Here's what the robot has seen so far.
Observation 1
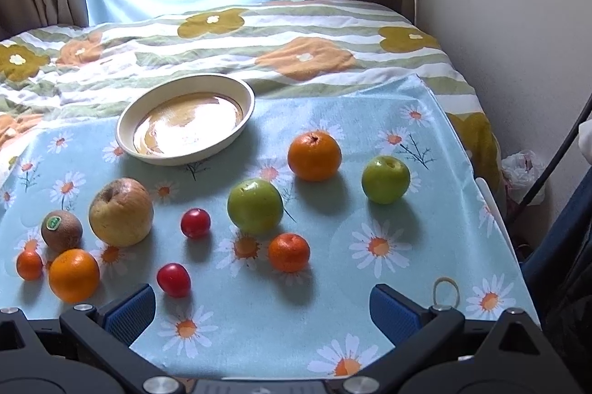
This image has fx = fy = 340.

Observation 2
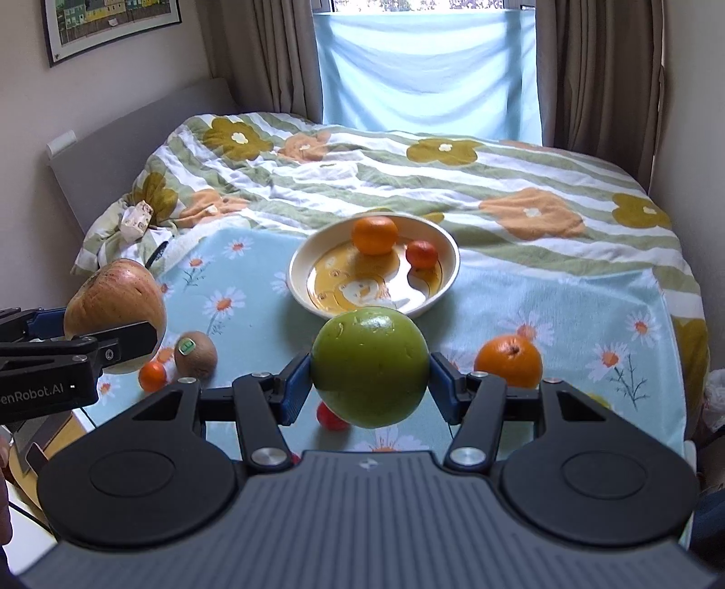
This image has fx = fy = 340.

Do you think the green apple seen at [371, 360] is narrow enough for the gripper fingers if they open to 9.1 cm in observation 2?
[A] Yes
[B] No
A
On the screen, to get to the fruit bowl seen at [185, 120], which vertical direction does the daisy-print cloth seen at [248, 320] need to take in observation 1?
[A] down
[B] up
B
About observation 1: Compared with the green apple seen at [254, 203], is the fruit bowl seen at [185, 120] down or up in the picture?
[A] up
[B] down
A
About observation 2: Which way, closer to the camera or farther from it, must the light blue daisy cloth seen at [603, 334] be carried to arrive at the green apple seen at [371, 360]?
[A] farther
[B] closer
B
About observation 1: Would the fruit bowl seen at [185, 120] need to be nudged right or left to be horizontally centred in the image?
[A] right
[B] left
A
